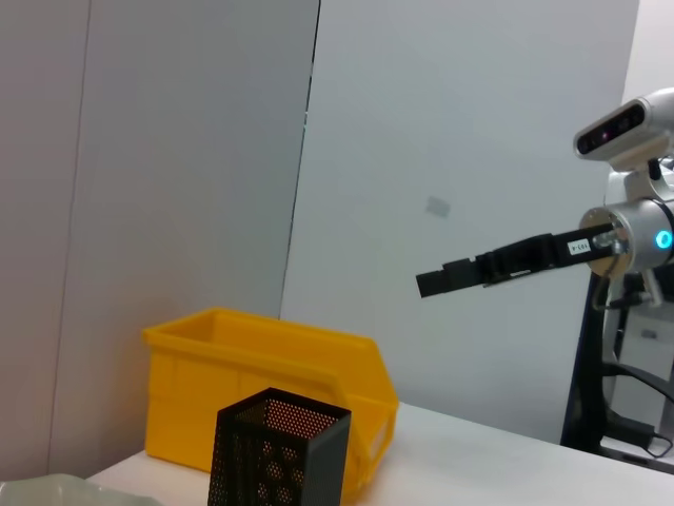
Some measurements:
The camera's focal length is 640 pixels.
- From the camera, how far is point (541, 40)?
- 79.8 centimeters
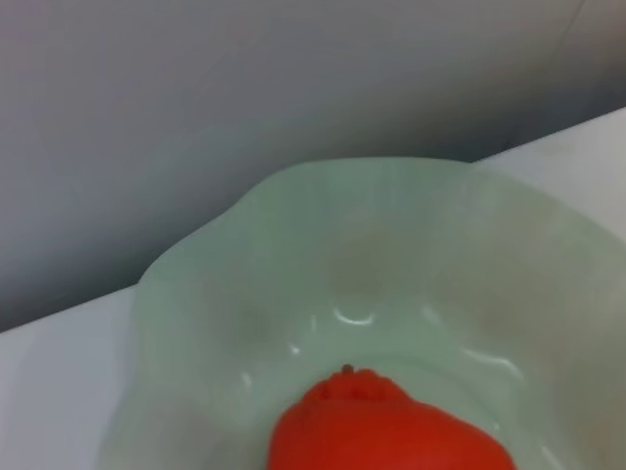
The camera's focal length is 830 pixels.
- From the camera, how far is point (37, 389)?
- 32.1 centimeters
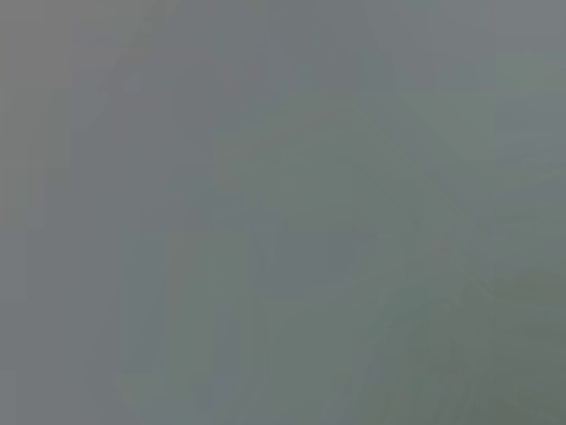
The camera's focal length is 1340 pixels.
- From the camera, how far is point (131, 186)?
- 38.8 centimeters
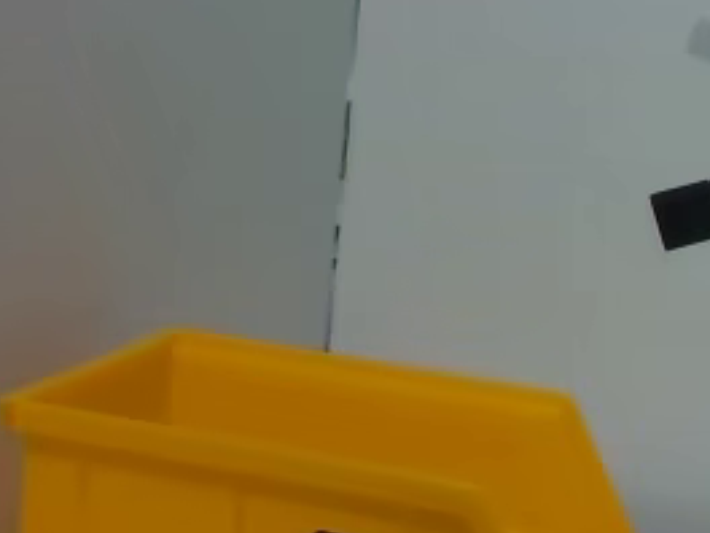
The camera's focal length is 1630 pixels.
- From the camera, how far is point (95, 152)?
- 69.5 centimeters
